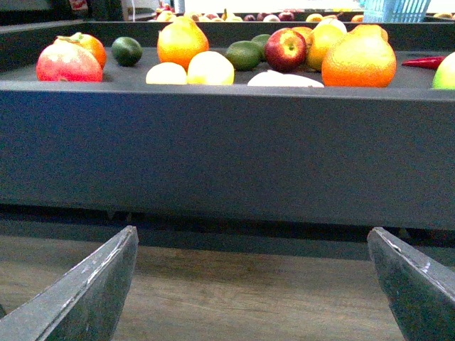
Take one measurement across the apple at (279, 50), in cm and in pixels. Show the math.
True span ≈ 7.7 cm
Opposite edges: (264, 50), (306, 50)
Span in the image = 306 - 264 = 42 px
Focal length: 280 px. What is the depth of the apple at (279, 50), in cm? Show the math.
Depth = focal length · true span / span in the image = 280 · 7.7 / 42 = 51.3 cm
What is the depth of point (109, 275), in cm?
8.0
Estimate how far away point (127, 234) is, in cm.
9.2
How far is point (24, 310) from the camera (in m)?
0.06
